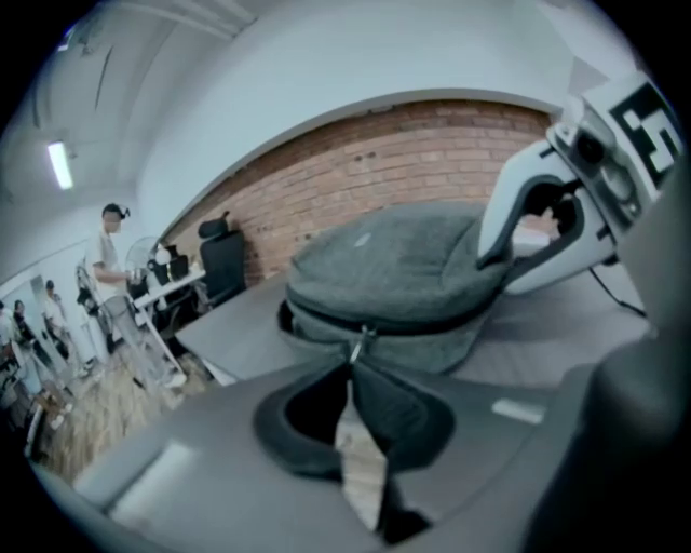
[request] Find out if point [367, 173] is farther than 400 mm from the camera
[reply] Yes.
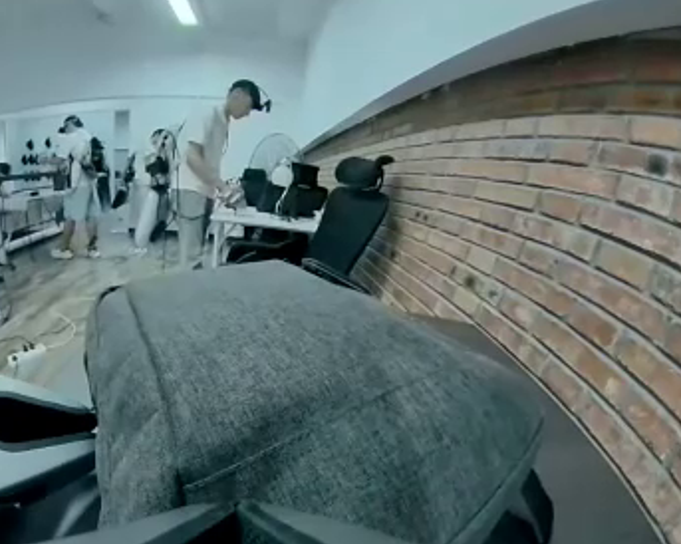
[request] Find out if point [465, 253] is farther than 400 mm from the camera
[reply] Yes.
